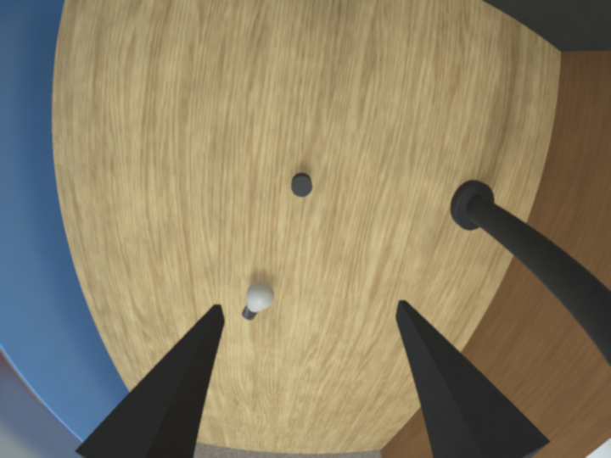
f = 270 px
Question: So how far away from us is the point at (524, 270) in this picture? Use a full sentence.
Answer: The camera sees the point at (524, 270) at a depth of 43.7 cm.

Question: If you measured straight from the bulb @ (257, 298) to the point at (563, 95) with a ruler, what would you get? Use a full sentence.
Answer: A string stretched from the bulb @ (257, 298) to the point at (563, 95) would measure 70.4 cm.

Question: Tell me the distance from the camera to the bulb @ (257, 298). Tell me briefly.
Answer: The scene depth at the bulb @ (257, 298) is 43.2 cm.

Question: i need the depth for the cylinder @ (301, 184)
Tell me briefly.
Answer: From the lens, the cylinder @ (301, 184) is about 37.8 cm away.

